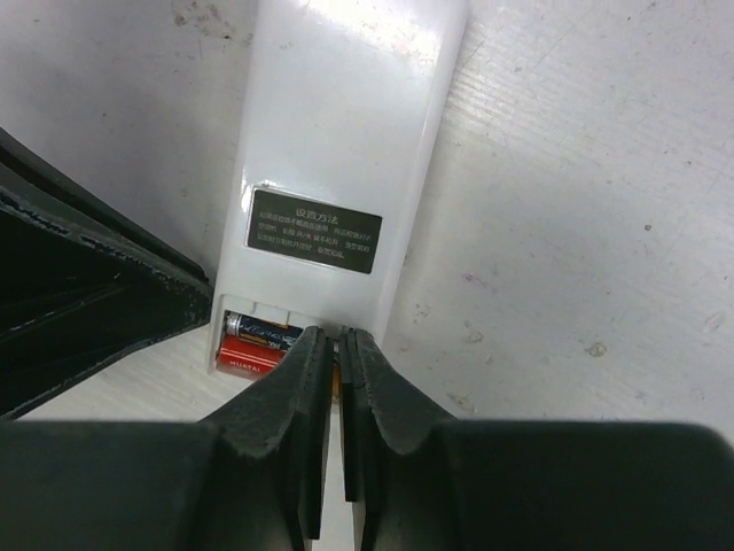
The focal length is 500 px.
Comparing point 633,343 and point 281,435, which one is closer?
point 281,435

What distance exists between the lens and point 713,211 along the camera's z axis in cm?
14.3

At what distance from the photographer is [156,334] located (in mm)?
146

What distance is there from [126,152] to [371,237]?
90mm

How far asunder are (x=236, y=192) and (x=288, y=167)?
1.7 centimetres

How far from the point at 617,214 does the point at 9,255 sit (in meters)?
0.156

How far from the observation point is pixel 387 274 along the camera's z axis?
14.2 cm

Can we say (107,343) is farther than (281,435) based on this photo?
Yes

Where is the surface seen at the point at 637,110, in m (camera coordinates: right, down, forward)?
(0.074, -0.045, 0.139)

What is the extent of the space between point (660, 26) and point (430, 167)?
69 millimetres

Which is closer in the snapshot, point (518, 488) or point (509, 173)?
point (518, 488)

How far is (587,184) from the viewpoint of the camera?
14.5 cm

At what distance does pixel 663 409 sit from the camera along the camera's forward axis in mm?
158

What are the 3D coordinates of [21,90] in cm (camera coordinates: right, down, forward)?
(-11.7, -6.3, 16.2)

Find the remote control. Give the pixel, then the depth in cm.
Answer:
(343, 138), 13.4 cm

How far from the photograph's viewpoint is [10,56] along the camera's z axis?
0.524 ft

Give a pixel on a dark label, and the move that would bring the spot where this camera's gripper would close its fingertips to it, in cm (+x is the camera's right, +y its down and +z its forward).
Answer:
(314,241), offset (-0.5, -2.8, -0.8)

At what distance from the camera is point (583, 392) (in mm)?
160

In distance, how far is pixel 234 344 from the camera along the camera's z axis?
157 millimetres
